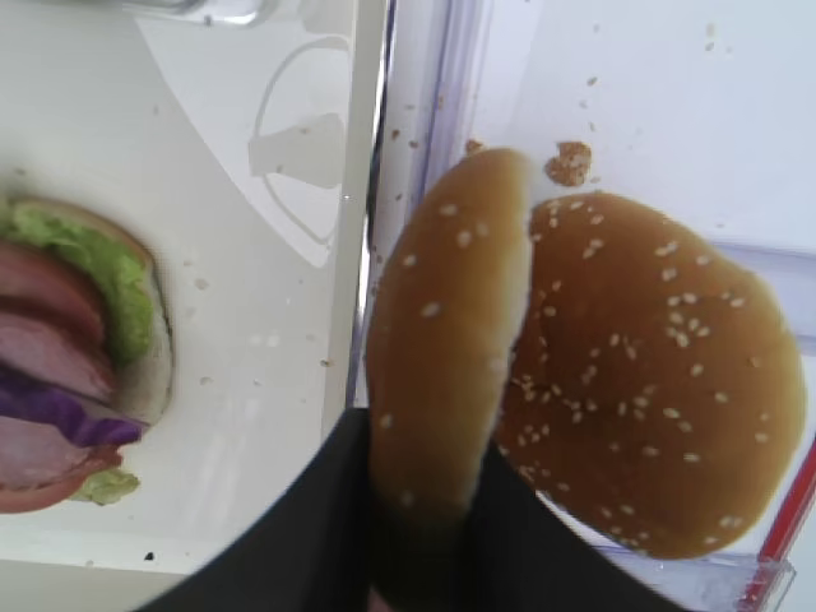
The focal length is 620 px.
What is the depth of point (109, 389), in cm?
17.7
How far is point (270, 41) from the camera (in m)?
0.178
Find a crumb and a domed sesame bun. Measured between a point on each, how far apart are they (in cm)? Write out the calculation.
Crumb: pixel (568, 168), depth ~ 19.6 cm
Domed sesame bun: pixel (653, 417), depth ~ 12.1 cm
Gap across the image ~ 6.2 cm
Depth gap = 19.6 - 12.1 = 7.5 cm
Distance = sqrt(gap across the image**2 + depth gap**2) = sqrt(6.2**2 + 7.5**2) = 9.7 cm
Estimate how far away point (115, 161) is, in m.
0.190
